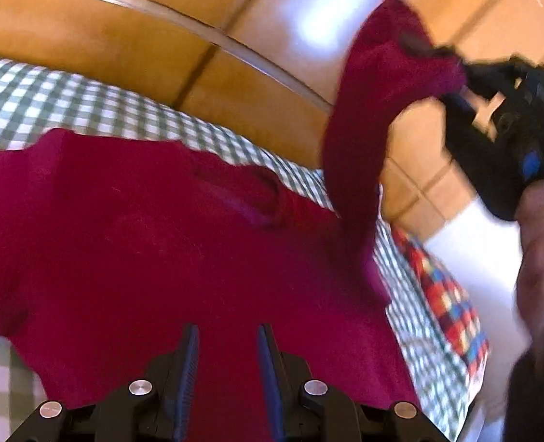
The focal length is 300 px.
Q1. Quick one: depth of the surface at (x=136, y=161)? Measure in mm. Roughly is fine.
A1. Approx. 249 mm

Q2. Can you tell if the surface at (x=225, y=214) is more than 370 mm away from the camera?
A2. No

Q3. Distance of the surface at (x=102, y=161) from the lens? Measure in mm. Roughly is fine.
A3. Approx. 222 mm

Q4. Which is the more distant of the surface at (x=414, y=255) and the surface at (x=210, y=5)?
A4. The surface at (x=414, y=255)

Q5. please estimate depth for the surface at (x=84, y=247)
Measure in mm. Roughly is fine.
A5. Approx. 163 mm

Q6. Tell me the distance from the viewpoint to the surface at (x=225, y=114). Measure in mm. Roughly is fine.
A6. Approx. 490 mm

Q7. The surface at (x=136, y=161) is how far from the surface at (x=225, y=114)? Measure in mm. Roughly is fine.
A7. Approx. 278 mm

